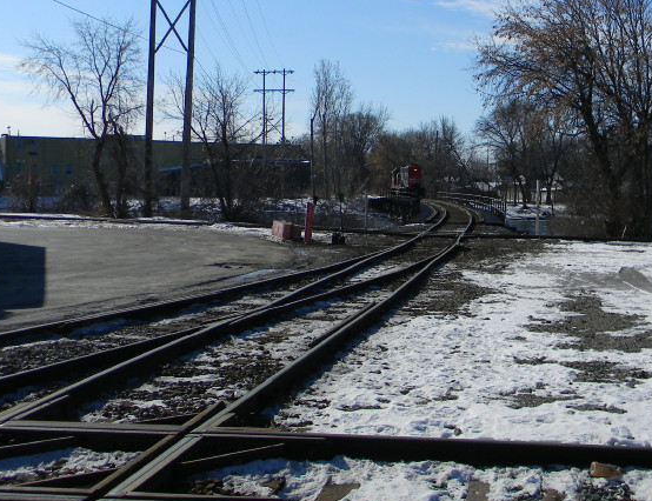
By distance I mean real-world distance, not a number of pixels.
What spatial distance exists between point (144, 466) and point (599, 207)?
3488 cm

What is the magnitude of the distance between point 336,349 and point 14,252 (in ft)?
48.4

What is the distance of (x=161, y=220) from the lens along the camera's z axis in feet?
114

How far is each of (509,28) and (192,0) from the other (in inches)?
587

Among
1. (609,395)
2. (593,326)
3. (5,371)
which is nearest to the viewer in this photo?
(609,395)

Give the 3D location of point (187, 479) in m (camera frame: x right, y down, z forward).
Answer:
(-0.79, 1.32, 4.73)

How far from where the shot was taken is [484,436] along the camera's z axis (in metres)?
5.25

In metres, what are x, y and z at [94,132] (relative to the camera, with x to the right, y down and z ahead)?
(-14.23, -7.42, 50.25)

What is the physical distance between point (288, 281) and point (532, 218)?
41625 millimetres

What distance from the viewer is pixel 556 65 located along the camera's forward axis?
34827mm

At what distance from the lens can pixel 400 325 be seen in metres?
9.87

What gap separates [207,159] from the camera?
175 ft

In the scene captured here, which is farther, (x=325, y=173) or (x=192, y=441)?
(x=325, y=173)

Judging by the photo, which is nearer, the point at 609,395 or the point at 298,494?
the point at 298,494

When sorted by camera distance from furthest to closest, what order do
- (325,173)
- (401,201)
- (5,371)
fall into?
(325,173), (401,201), (5,371)

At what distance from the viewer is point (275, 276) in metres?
15.4

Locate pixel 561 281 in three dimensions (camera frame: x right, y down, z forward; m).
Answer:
(4.51, 0.60, 14.53)

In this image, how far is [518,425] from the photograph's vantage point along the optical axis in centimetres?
553

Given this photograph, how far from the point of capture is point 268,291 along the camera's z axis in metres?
13.5

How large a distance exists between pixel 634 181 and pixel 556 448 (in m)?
32.8

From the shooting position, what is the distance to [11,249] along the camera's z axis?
21.3m

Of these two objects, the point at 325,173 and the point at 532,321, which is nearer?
the point at 532,321

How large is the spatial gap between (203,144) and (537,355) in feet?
140
